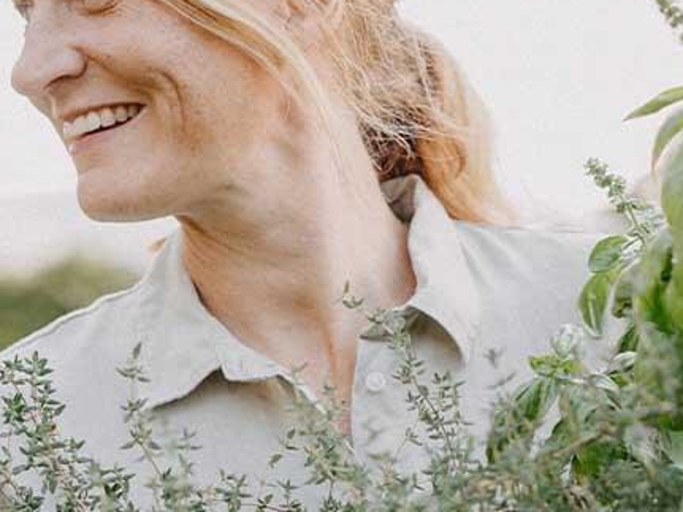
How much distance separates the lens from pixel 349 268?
1.68 meters

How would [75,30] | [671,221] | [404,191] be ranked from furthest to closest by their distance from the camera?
[404,191] → [75,30] → [671,221]

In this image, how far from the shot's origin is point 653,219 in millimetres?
1084

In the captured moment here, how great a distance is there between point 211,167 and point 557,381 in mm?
654

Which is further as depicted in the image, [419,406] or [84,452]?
[84,452]

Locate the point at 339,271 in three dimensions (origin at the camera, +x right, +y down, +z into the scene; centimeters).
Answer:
(0, 2, 167)

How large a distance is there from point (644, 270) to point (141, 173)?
72 centimetres

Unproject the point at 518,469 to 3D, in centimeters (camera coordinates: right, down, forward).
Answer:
(10, 12, 91)

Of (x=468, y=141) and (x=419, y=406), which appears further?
(x=468, y=141)

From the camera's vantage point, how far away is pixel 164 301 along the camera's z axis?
1700 mm

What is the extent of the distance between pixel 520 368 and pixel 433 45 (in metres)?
0.52

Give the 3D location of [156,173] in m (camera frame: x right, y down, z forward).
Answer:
(-0.17, -0.08, 1.52)

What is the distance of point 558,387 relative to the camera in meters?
0.99

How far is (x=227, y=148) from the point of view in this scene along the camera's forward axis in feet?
5.14

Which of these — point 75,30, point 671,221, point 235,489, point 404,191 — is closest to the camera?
point 671,221

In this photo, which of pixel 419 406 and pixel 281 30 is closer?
pixel 419 406

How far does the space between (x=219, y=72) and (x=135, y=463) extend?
395 mm

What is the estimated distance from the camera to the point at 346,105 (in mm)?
1738

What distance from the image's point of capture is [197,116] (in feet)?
5.05

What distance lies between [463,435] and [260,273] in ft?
2.23

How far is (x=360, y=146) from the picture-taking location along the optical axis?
1770 mm

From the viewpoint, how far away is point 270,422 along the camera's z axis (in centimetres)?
159

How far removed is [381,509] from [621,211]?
0.32m
